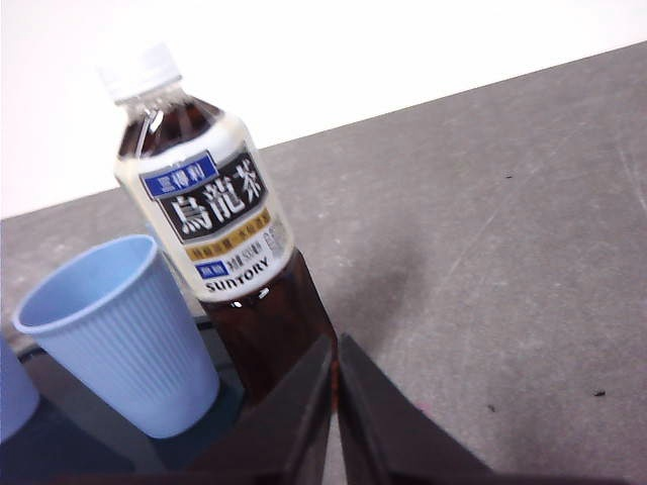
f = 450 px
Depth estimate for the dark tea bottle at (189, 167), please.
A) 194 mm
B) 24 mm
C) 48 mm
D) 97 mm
A
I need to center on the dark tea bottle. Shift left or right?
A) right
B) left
B
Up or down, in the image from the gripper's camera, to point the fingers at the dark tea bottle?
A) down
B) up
B
